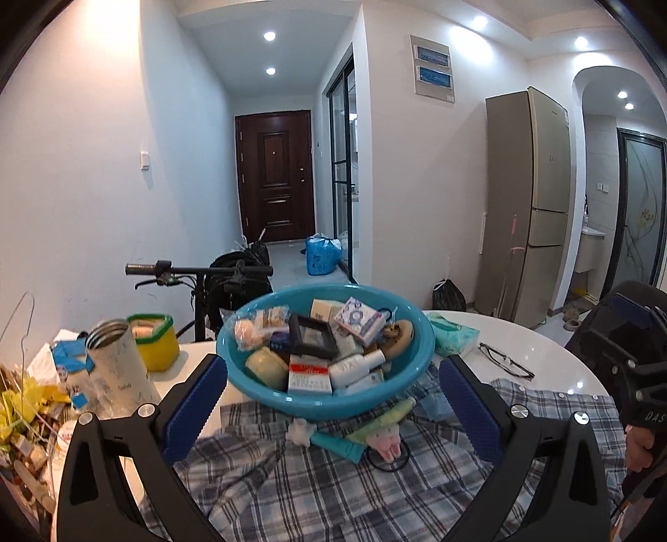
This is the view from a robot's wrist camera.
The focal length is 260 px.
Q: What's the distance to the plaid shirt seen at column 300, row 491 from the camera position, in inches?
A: about 8.9 inches
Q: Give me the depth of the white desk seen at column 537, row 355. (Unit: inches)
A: about 16.0 inches
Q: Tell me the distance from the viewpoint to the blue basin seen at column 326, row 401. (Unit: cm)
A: about 25.4 centimetres
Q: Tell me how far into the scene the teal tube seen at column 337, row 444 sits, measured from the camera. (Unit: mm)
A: about 283 millimetres
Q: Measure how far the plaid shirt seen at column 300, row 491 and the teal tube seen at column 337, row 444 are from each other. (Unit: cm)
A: about 8.2 centimetres
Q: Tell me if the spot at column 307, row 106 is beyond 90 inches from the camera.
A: yes
